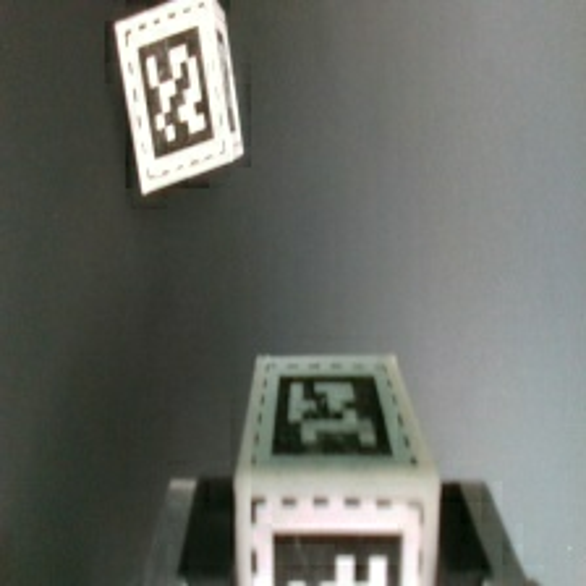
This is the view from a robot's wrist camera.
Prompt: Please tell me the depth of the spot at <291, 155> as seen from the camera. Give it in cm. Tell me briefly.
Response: The spot at <291, 155> lies at roughly 16.5 cm from the camera.

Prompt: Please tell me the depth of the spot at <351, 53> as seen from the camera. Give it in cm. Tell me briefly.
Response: The spot at <351, 53> lies at roughly 16.1 cm from the camera.

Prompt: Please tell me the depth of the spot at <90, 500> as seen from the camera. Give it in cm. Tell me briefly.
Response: The spot at <90, 500> lies at roughly 18.1 cm from the camera.

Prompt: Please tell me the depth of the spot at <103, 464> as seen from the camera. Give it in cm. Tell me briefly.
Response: The spot at <103, 464> lies at roughly 18.0 cm from the camera.

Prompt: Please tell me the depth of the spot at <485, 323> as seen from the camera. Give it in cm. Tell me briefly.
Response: The spot at <485, 323> lies at roughly 17.5 cm from the camera.

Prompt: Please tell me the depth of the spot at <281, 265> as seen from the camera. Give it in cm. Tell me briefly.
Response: The spot at <281, 265> lies at roughly 17.1 cm from the camera.

